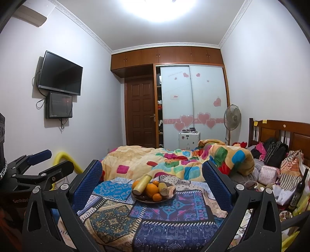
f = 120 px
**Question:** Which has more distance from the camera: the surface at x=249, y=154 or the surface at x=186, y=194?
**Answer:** the surface at x=249, y=154

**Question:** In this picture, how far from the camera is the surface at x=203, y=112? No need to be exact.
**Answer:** 220cm

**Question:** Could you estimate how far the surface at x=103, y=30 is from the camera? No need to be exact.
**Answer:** 151cm

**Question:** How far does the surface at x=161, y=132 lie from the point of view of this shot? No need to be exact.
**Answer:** 242cm

